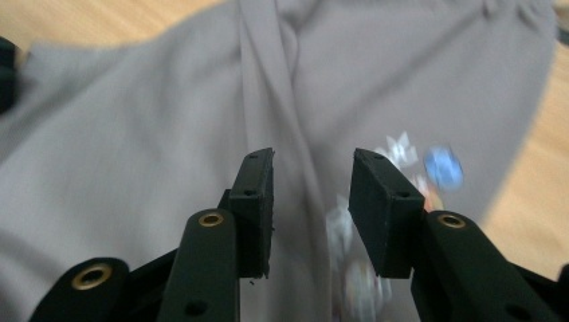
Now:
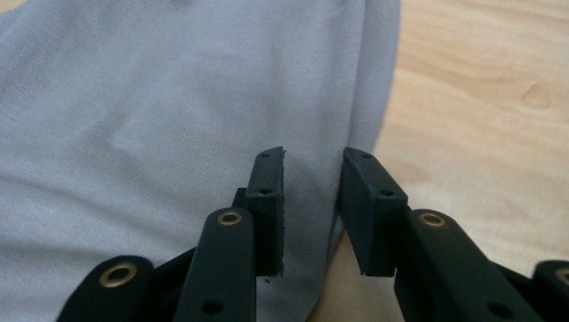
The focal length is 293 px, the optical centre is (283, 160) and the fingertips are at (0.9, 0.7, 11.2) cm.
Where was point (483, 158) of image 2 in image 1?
out of view
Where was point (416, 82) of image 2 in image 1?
[547, 158]
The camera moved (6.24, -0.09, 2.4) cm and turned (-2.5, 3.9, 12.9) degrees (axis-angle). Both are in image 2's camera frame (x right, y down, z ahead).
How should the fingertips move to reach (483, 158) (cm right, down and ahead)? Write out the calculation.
Match in image 1: out of view, so can't triangulate
Depth by eye ≈ 12.0 cm
Right of the camera = (x − centre x) × depth ÷ focal length = (483 − 283) × 12.0 ÷ 293 = 8.2 cm
Down from the camera = (y − centre y) × depth ÷ focal length = (158 − 160) × 12.0 ÷ 293 = -0.1 cm
Offset = (right, down, depth) − fingertips = (8.2, -0.1, 12.0) − (0.9, 0.7, 11.2) = (7.3, -0.8, 0.8) cm
Would closing now pinch that exact spot? no
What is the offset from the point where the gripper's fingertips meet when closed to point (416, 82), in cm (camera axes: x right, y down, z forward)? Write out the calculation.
Match in image 1: (547, 158)
Lens distortion: small
Corrected for the turn = (547, 158) rotated by (2.5, -3.9, -12.9) degrees = (506, 92)
Disparity in x = 506 − 416 = 90 px
Pixels from centre = 506 − 283 = 223 px
Depth = (focal length × move right − pixels from centre × move ahead) ÷ disparity = (293 × 6.24 − 223 × 2.4) ÷ 90 = (1828.32 − 535.2) ÷ 90 = 1293.12 ÷ 90 = 14.4 cm
Right of the camera = (x − centre x) × depth ÷ focal length = (416 − 283) × 14.4 ÷ 293 = 6.5 cm
Down from the camera = (y − centre y) × depth ÷ focal length = (82 − 160) × 14.4 ÷ 293 = -3.8 cm
Offset = (right, down, depth) − fingertips = (6.5, -3.8, 14.4) − (0.9, 0.7, 11.2) = (5.6, -4.5, 3.2) cm
Would closing now pinch that exact spot? no
